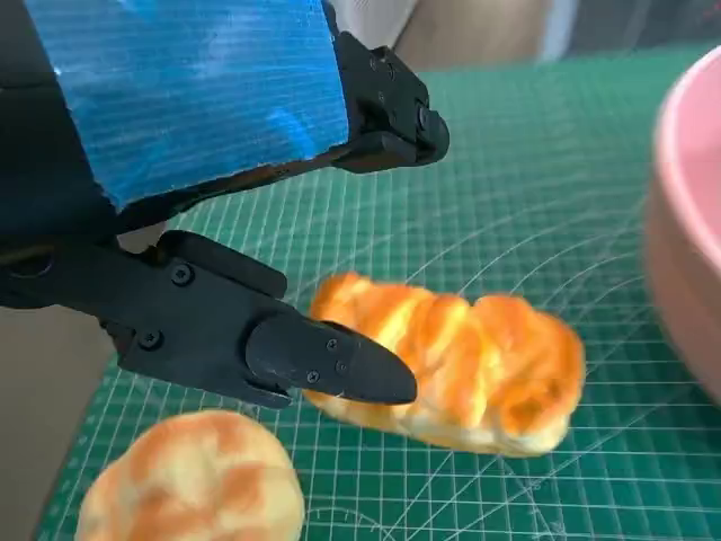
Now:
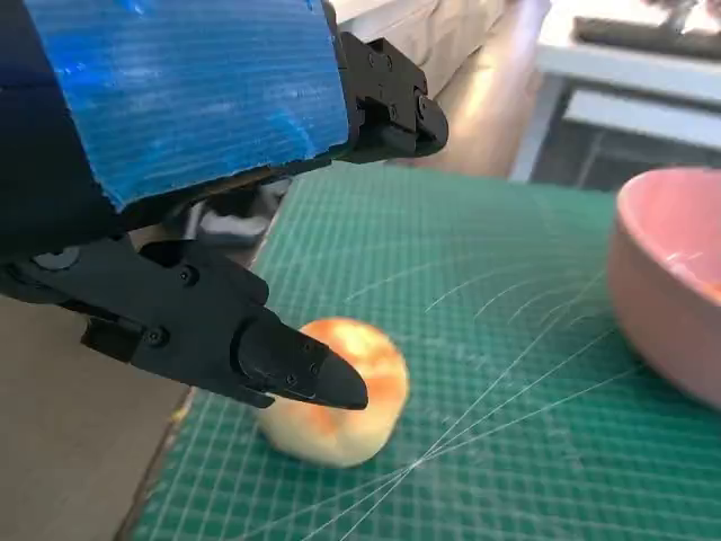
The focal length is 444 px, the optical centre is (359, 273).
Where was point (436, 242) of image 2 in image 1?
[397, 197]
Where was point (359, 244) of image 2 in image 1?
[290, 222]
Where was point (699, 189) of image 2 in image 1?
out of view
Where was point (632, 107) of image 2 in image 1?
out of view
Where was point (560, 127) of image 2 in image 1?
out of view
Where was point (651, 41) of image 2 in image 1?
out of view
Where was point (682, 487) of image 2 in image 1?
out of view
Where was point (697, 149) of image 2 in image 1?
out of view
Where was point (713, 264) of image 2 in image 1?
out of view
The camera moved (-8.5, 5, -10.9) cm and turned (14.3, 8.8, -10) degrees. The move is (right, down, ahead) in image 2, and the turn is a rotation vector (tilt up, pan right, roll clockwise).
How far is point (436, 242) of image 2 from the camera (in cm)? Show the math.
Same point in image 1: (397, 197)
Lens distortion: small
Without the rotation = (397, 197) rotated by (-14.3, -8.8, 10) degrees = (331, 310)
Parallax in x = 331 − 436 = -105 px
Pixels from centre = 331 − 359 = -28 px
Depth = (focal length × move right − pixels from centre × move ahead) ÷ parallax = (444 × (-8.5) − (-28) × (-10.9)) ÷ (-105) = (-3774 − 305.2) ÷ (-105) = -4079.2 ÷ (-105) = 38.8 cm
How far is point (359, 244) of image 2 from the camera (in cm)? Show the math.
Same point in image 1: (290, 222)
Lens distortion: small
Without the rotation = (290, 222) rotated by (-14.3, -8.8, 10) degrees = (219, 315)
Parallax in x = 219 − 359 = -140 px
Pixels from centre = 219 − 359 = -140 px
Depth = (focal length × move right − pixels from centre × move ahead) ÷ parallax = (444 × (-8.5) − (-140) × (-10.9)) ÷ (-140) = (-3774 − 1526) ÷ (-140) = -5300 ÷ (-140) = 37.9 cm
